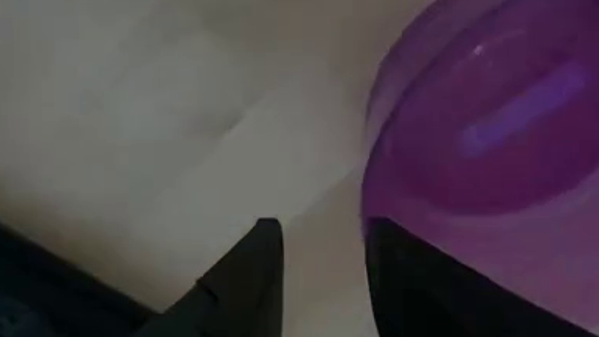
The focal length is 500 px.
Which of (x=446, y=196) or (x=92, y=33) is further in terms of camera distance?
(x=446, y=196)

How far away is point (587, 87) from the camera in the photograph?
0.16m

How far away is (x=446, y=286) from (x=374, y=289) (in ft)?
0.09

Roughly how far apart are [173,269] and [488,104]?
0.13 metres

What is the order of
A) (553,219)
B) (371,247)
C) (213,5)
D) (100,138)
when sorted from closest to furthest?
(371,247) < (213,5) < (100,138) < (553,219)

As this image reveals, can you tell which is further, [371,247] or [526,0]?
[526,0]

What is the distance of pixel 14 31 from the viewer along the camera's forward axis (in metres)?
0.14

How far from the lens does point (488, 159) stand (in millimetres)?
174

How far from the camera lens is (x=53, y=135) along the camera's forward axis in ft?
0.53

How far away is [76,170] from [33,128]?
0.02 meters

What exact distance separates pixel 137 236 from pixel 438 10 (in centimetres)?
13.1

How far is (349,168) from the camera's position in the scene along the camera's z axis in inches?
7.00

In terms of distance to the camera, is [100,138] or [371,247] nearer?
[371,247]

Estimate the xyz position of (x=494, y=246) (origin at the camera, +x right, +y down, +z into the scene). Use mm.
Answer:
(71, 28, 186)

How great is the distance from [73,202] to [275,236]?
112 millimetres

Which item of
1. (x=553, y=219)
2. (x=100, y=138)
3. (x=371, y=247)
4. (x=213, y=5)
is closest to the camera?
(x=371, y=247)

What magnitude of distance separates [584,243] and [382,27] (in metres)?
0.11

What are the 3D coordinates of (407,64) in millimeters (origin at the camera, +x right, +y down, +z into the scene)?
(33, -32, 154)

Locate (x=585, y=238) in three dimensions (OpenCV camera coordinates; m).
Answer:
(0.104, 0.025, 0.186)

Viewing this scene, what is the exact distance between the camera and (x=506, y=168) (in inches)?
6.93

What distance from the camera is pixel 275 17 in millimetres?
145

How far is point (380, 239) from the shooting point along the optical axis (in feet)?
0.30

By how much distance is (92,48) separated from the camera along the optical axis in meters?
0.14
